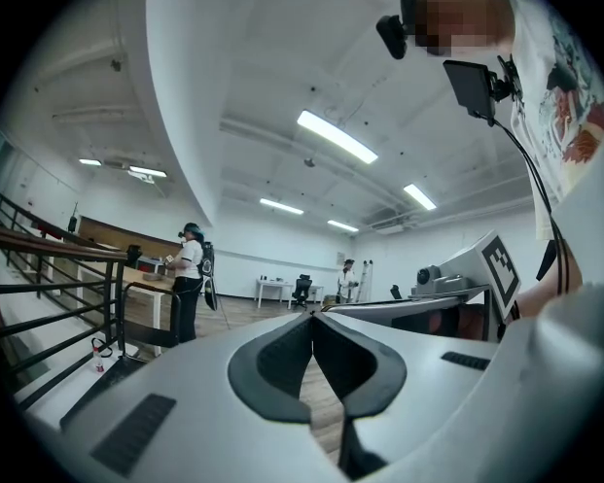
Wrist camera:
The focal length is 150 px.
<question>which one closer to camera, the spot at pixel (362, 190) or the spot at pixel (309, 272)?</question>
<answer>the spot at pixel (362, 190)</answer>
<question>Which has the larger depth value, the spot at pixel (215, 196) or the spot at pixel (320, 234)?</question>
<answer>the spot at pixel (320, 234)</answer>
<question>What is the distance between the camera and the spot at pixel (254, 114)?</question>
<answer>2.01 meters</answer>
<question>I'd like the distance from the camera to the spot at pixel (259, 140).</question>
<answer>2.37 meters</answer>
<question>Range to the spot at pixel (250, 196)?</question>
<answer>4.51 meters</answer>
